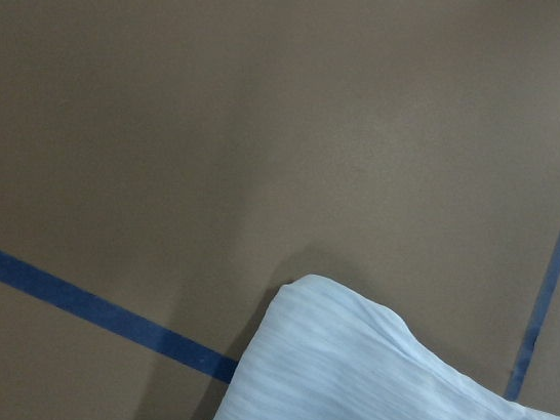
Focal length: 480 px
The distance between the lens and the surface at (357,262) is 22.8 centimetres.
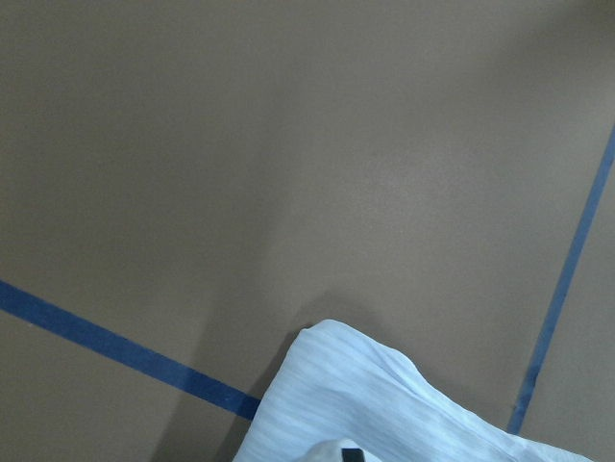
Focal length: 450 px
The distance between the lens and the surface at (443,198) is 25.2 centimetres.
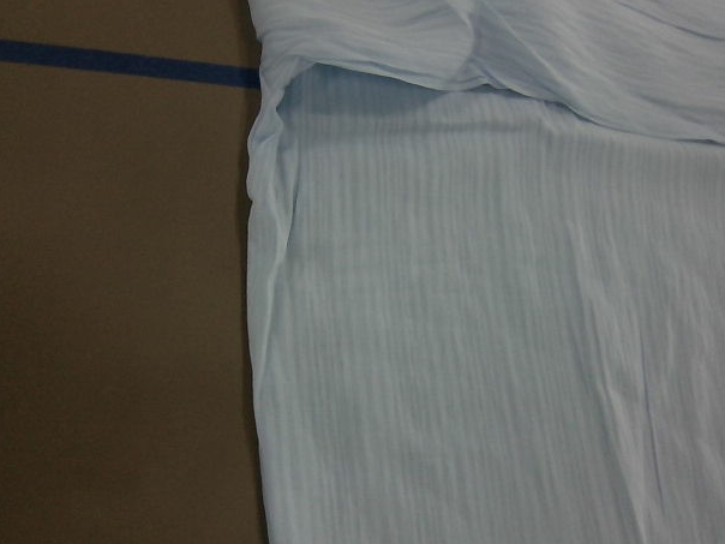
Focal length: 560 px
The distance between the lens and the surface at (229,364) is 21.5 centimetres.
